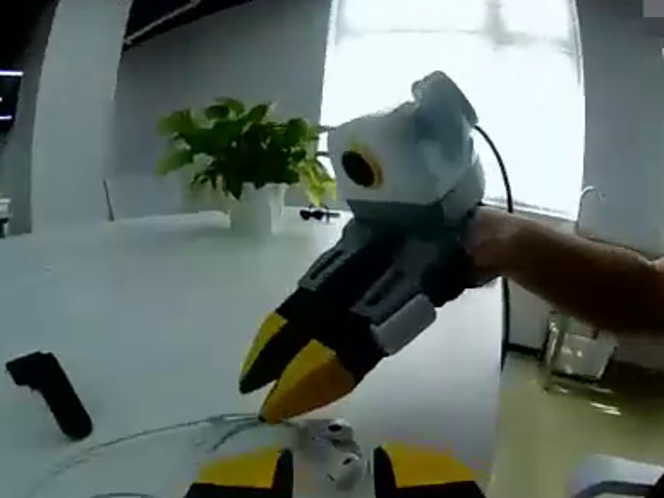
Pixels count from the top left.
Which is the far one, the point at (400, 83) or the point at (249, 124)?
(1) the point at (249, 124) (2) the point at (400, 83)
(2) the point at (400, 83)
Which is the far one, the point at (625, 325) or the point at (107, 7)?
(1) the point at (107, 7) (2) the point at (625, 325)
(1) the point at (107, 7)
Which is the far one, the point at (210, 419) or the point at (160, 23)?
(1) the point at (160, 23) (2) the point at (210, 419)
(1) the point at (160, 23)
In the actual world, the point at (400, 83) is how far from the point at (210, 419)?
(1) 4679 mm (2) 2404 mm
(2) 2404 mm
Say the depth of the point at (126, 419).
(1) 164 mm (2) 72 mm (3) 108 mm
(1) 164 mm
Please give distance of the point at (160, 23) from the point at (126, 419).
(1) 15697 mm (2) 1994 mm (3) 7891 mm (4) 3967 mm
(4) 3967 mm
